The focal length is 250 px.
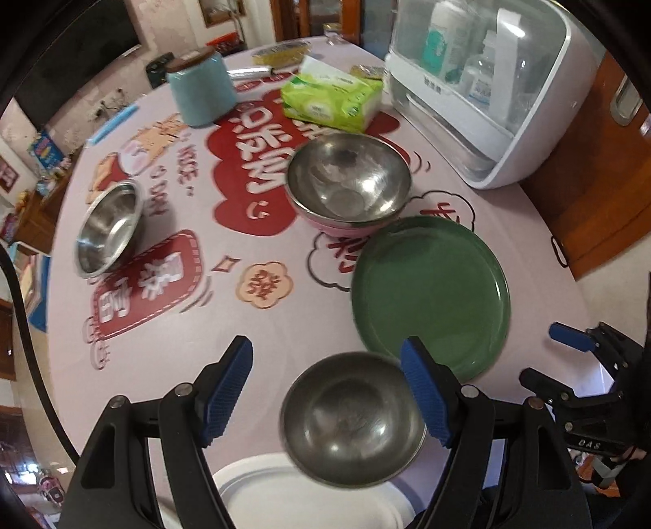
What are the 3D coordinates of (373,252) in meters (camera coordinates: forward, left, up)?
(0.242, -0.048, 0.023)

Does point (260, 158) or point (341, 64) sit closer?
point (260, 158)

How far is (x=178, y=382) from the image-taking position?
219mm

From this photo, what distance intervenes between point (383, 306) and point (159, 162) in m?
0.423

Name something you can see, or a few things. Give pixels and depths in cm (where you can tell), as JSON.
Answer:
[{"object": "white plate", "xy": [285, 497]}, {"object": "green plate", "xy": [431, 293], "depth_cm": 23.7}]

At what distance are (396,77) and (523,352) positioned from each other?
407mm

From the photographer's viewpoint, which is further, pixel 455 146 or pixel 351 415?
pixel 455 146

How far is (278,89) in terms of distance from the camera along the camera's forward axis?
1.262 feet

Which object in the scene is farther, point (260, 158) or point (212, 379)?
point (260, 158)

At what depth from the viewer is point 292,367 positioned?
22.5cm

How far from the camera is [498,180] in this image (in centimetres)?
24.6

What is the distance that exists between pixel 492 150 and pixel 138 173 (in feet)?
1.759

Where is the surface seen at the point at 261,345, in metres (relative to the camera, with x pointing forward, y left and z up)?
(0.232, 0.061, -0.068)

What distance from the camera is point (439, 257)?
0.810 ft

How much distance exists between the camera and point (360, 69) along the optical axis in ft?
1.314

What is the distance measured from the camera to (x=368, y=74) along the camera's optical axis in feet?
1.275

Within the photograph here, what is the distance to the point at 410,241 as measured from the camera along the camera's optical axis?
0.251 meters

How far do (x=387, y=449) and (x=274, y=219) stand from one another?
26.0 cm
